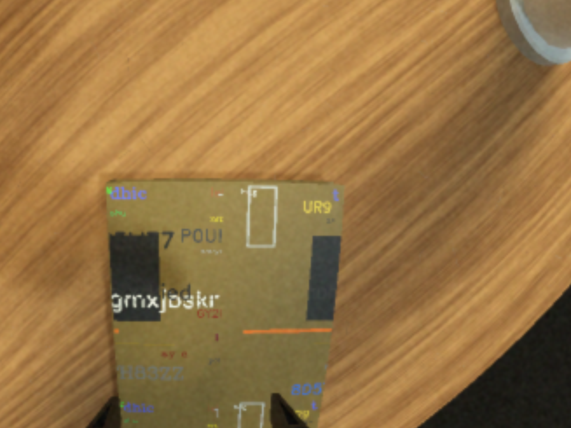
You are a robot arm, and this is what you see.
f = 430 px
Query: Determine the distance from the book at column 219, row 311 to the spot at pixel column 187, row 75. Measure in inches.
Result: 5.9 inches.
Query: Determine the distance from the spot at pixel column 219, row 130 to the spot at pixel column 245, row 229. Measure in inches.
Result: 2.6 inches.
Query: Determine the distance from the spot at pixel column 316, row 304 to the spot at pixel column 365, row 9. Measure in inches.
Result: 7.9 inches.
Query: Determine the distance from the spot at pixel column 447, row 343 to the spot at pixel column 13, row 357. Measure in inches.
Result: 13.5 inches.
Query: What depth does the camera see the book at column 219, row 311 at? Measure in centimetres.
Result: 26.1 centimetres.
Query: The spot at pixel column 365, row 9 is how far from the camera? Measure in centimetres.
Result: 27.4 centimetres.
